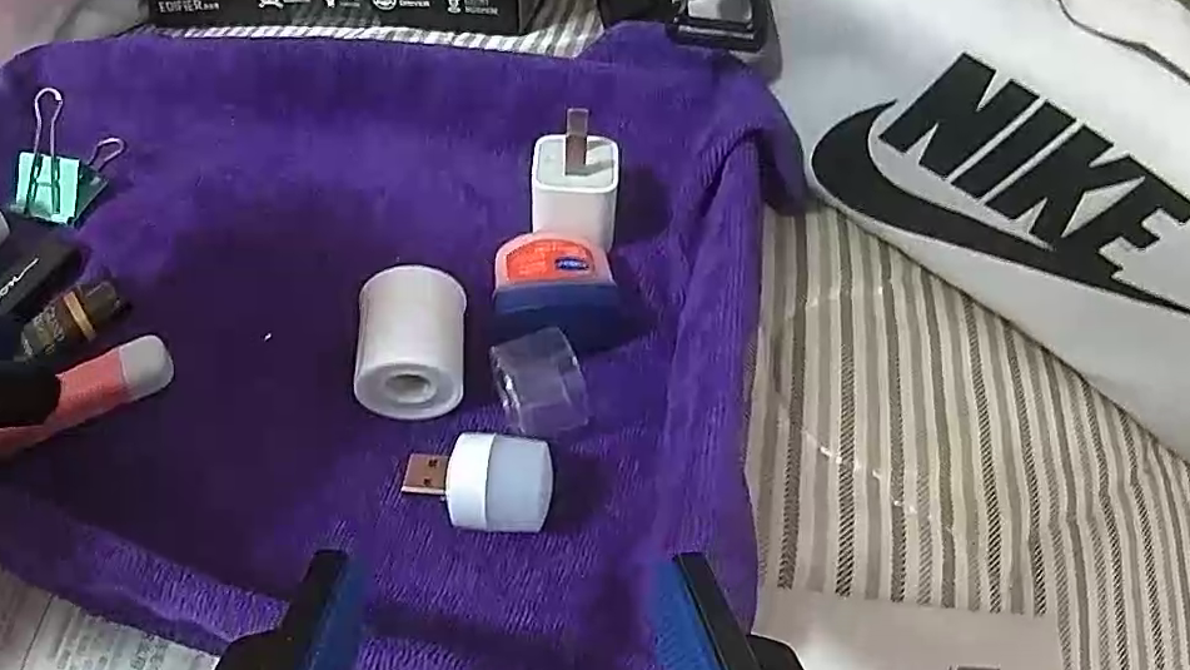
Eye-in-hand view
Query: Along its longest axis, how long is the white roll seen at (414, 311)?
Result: 4.1 centimeters.
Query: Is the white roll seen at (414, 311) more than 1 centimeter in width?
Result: Yes.
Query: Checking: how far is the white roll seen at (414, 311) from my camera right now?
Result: 19.8 centimeters.
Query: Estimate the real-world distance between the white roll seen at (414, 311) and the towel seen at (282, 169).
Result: 11.8 centimeters.
